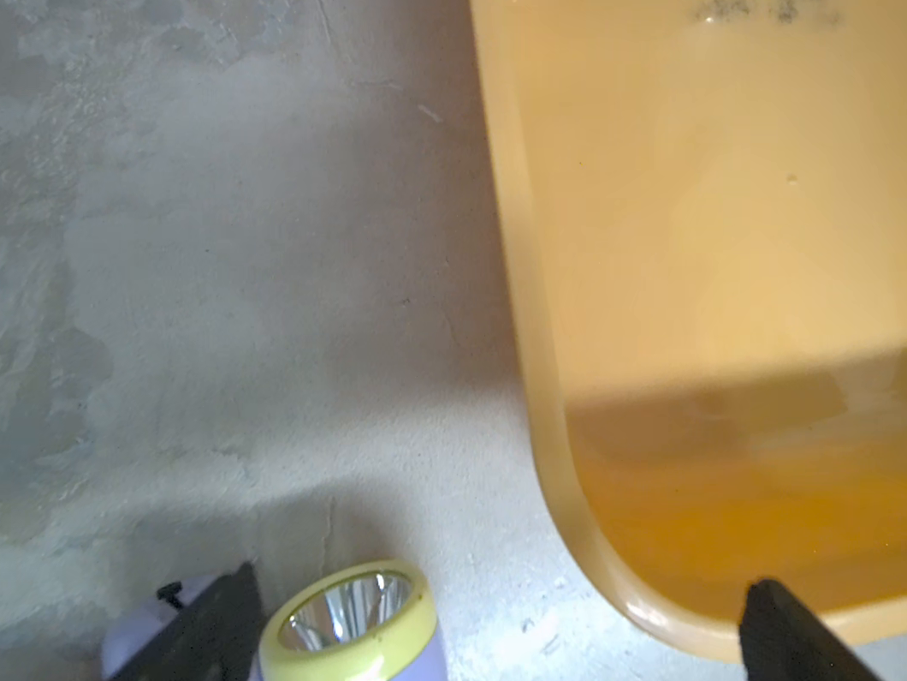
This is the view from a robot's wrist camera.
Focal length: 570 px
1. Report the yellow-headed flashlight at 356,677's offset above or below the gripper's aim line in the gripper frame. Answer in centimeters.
down by 4.6 centimeters
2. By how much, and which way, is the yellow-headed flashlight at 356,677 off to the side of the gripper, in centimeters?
left by 3.5 centimeters
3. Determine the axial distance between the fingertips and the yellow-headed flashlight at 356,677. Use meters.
0.017 meters
